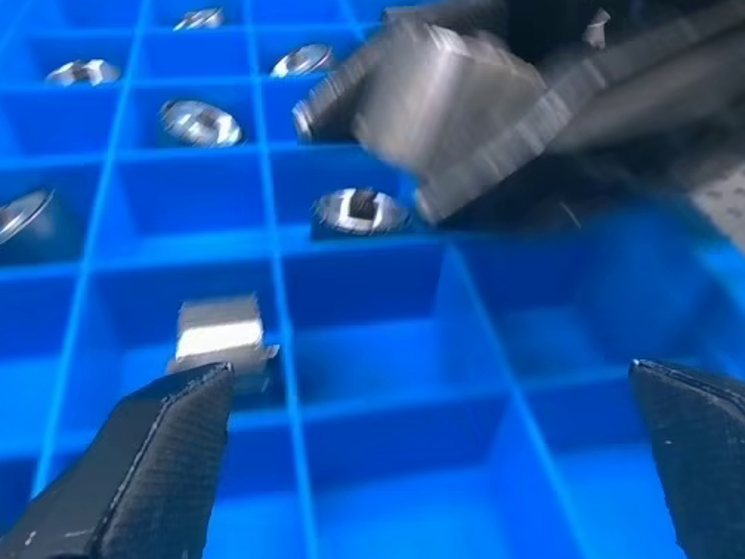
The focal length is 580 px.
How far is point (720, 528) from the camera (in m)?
0.08
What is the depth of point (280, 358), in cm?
14.9
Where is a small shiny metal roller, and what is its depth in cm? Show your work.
Position in the image: (192, 122)
Edge pixels: (162, 120), (239, 127)
Size in the image = √((239 − 162)² + (127 − 120)²) = 77 px
Real size ≈ 2.9 cm
Depth = focal length × real size ÷ size in the image = 580 × 2.9 ÷ 77 = 21.8 cm
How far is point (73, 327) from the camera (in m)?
0.14
